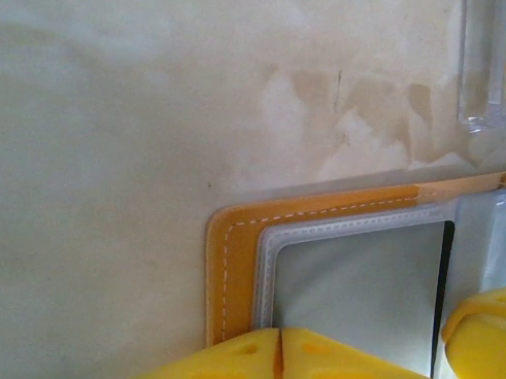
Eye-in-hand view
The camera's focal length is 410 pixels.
1. For the next grasp on the credit card located at column 443, row 288, shift left or shift right? Format: JSON
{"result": "right"}
2. How much reach is still needed along the approach axis to get level with the credit card located at column 443, row 288 in cm? A rough figure will do. Format: JSON
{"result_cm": 3}
3. What planar move lines the claw up with the card holder located at column 343, row 247, no forward motion in cm? A rough figure will do. Format: JSON Count right and down as positive.
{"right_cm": 2, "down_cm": -2}
4. Suppose you drive the end effector forward by 3.1 cm. Would you still come up short of the card holder located at column 343, row 247? Format: JSON
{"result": false}
